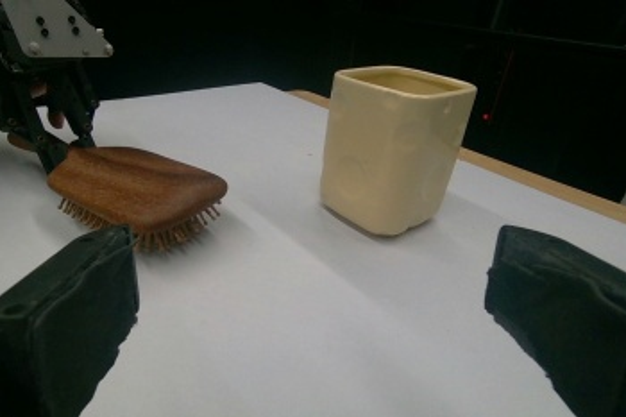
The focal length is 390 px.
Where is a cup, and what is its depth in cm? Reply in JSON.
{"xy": [397, 106], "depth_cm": 24.2}
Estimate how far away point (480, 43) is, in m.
1.063
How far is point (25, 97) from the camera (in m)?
0.295
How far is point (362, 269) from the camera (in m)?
0.267
